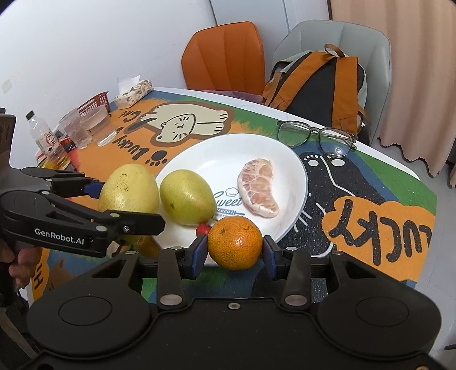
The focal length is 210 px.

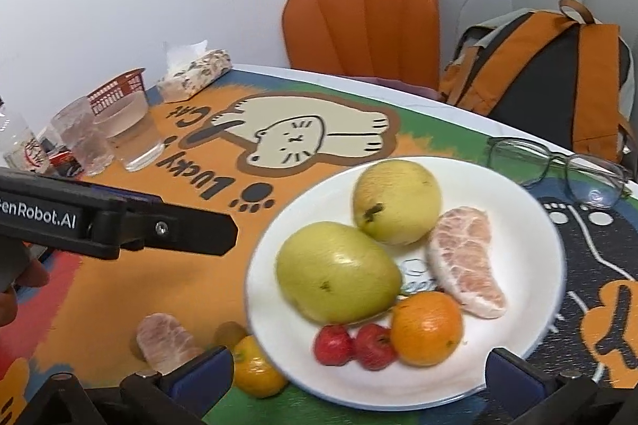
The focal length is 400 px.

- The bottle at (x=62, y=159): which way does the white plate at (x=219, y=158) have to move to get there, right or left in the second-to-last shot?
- left
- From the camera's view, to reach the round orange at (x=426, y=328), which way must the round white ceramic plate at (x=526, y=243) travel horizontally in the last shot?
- left
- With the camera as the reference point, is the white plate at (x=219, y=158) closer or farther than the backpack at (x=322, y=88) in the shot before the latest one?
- closer
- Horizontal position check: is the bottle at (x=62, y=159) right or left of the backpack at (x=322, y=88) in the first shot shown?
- left
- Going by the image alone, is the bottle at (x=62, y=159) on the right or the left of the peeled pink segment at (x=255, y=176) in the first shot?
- left
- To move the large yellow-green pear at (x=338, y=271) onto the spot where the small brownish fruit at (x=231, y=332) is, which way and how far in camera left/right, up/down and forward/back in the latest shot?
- 7.4 centimeters to the left, 4.4 centimeters down, 3.3 centimeters forward
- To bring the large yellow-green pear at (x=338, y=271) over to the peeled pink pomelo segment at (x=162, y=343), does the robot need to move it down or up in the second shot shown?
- down
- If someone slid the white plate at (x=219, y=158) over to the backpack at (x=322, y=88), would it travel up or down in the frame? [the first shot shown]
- up
